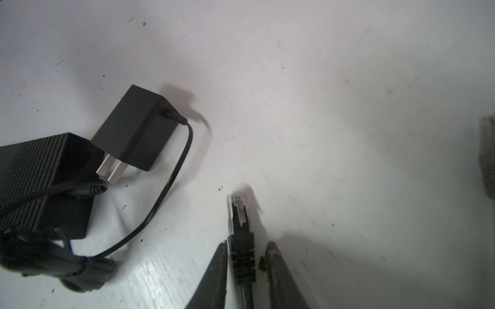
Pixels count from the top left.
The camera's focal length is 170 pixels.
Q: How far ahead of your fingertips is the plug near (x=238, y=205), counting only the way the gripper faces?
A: 0.7 in.
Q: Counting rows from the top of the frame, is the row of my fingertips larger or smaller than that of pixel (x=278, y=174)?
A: Larger.
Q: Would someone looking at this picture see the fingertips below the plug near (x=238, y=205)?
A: Yes.
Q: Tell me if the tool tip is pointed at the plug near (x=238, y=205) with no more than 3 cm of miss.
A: Yes.
